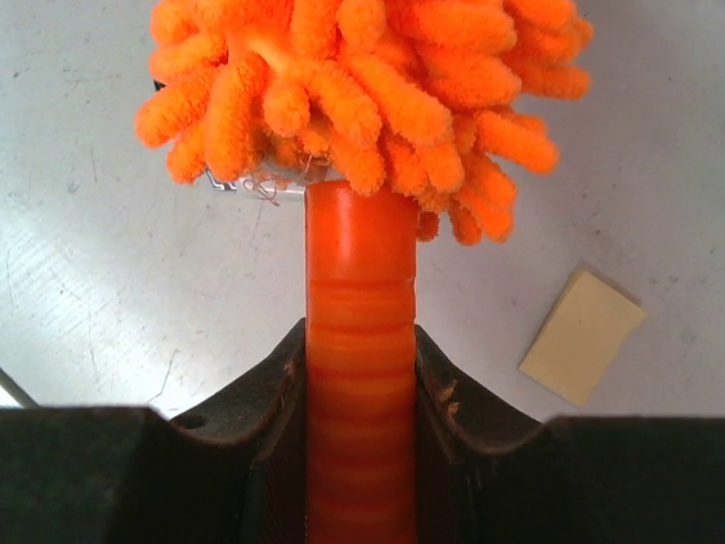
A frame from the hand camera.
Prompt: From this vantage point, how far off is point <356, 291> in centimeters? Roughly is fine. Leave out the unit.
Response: 10

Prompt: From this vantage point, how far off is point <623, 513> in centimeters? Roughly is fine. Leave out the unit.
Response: 3

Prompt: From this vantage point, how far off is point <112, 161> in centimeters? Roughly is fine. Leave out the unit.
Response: 31

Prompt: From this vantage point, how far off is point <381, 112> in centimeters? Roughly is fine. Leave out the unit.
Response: 9

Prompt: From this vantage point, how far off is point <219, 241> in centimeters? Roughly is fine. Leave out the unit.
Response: 31

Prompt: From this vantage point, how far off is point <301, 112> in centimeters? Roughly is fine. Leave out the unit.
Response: 9

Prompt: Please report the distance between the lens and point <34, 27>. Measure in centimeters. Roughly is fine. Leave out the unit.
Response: 30

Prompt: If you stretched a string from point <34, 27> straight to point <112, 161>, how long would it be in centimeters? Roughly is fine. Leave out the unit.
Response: 9

